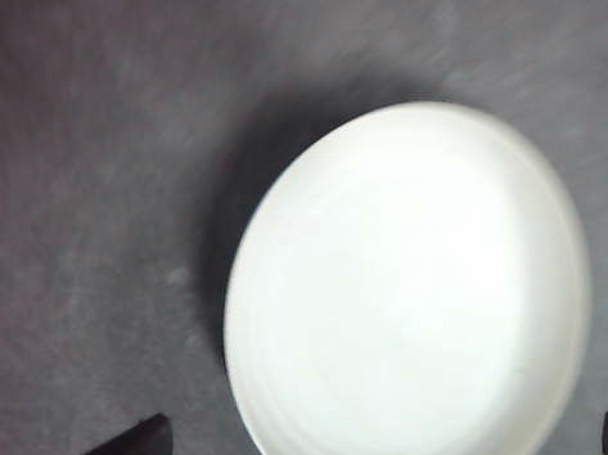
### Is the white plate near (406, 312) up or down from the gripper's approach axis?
down

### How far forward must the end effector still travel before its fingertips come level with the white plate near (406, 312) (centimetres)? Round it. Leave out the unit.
18

